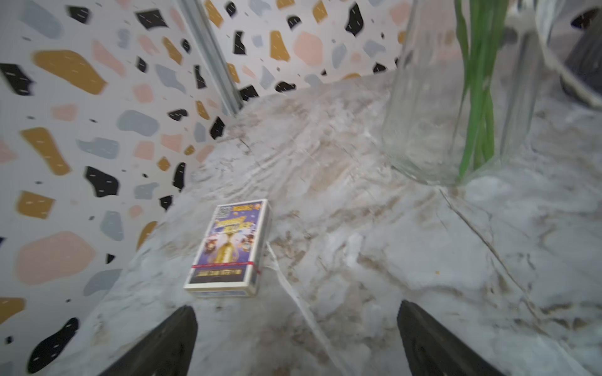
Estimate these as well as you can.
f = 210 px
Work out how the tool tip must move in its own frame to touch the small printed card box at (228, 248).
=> The hand-frame displacement from the fingertips to the small printed card box at (228, 248) is 0.064 meters left, 0.042 meters down and 0.093 meters forward.
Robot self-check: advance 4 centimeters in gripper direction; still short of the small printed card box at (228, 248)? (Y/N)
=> Y
